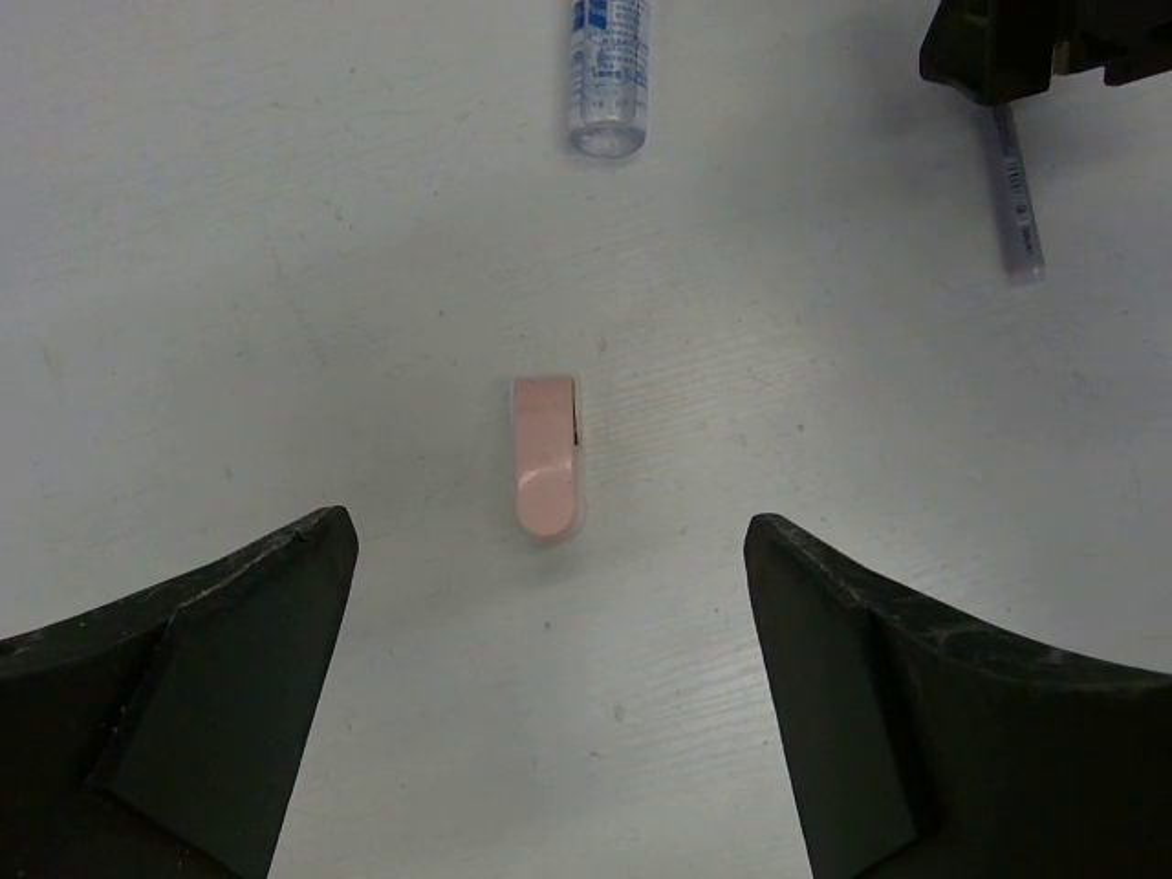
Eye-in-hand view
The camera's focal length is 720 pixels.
**Question:** Let's figure out how wide the pink eraser at column 542, row 403 is.
**Answer:** 0.9 inches

**Question:** Depth estimate for the small bottle at column 608, row 74, please.
Options: 11.3 inches | 22.2 inches
**Answer:** 11.3 inches

**Question:** What would the pink eraser at column 542, row 403 measure tip to tip?
Options: 2.4 inches | 1.1 inches
**Answer:** 2.4 inches

**Question:** What's the distance between the small bottle at column 608, row 74 and the pink eraser at column 542, row 403?
Options: 43.8 inches | 21.8 inches | 10.8 inches | 5.4 inches
**Answer:** 5.4 inches

